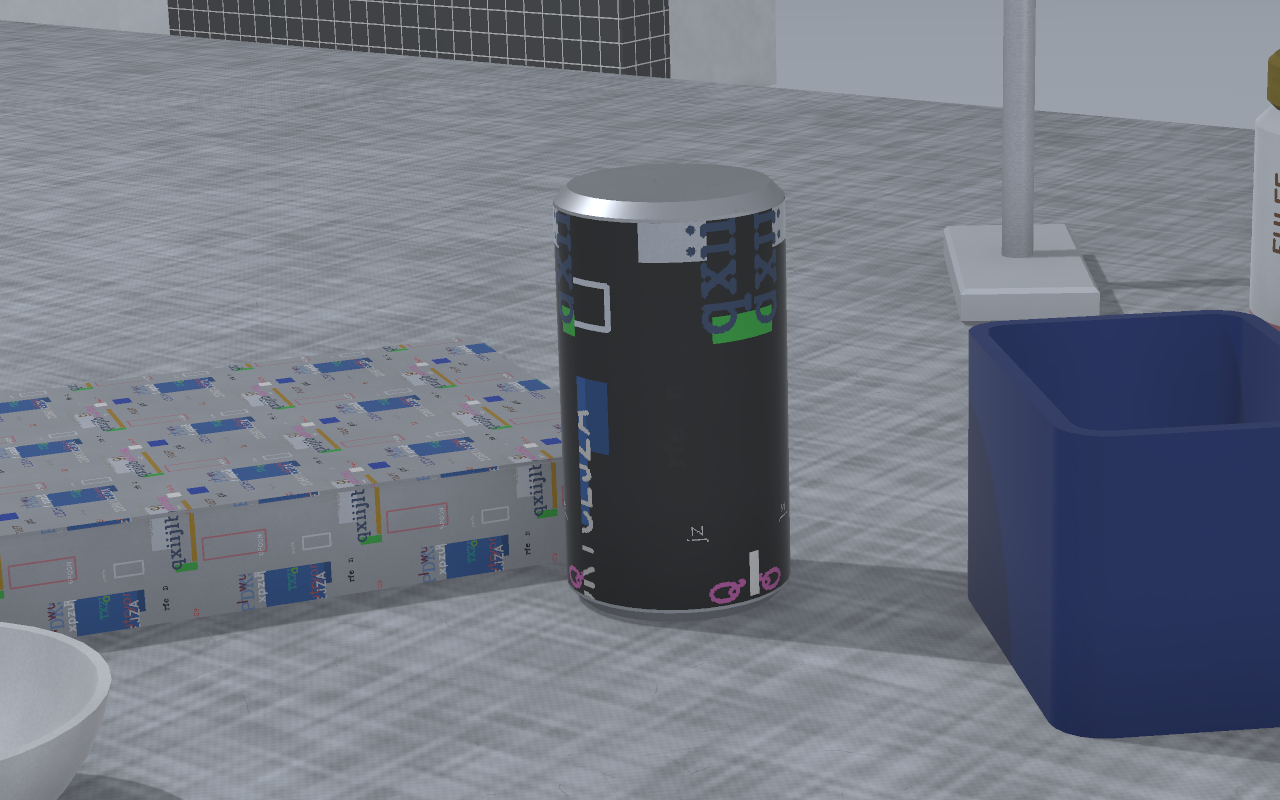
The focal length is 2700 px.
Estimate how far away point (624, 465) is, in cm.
76.0
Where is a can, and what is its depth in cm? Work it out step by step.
Pixel: (673, 389)
Edges: (667, 164), (681, 621)
Size in pixels = sqrt((681 - 667)^2 + (621 - 164)^2) = 457 px
Real size: about 13.2 cm
Distance from the camera = focal length * real size / size in pixels = 2700 * 13.2 / 457 = 78.0 cm
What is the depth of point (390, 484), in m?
0.801
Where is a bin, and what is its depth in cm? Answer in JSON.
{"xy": [1130, 521], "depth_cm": 66.7}
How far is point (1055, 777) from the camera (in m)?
0.660
